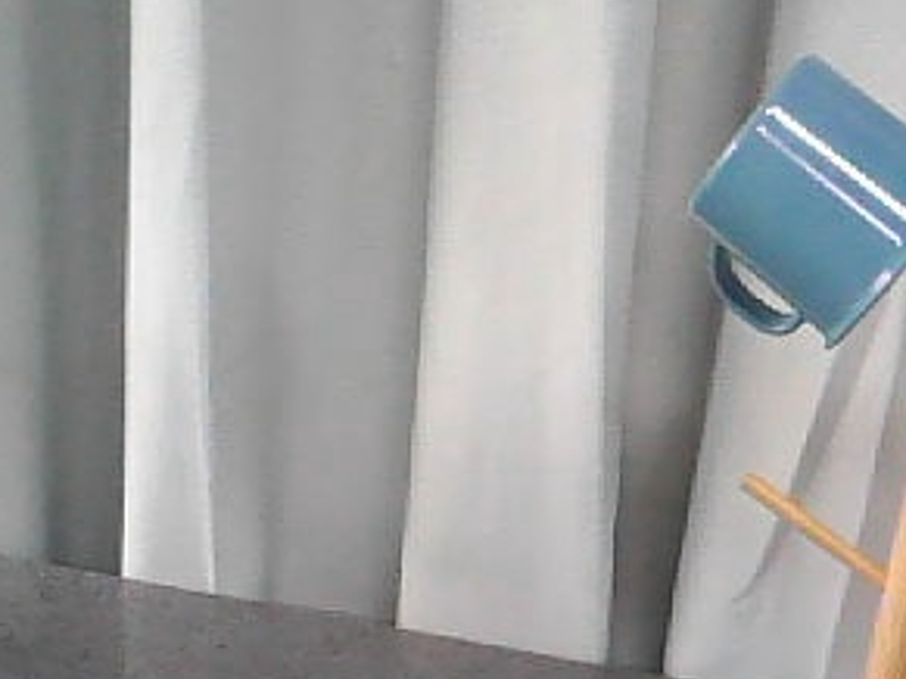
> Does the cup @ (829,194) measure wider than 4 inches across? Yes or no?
no
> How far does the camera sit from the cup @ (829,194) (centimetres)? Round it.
roughly 47 centimetres
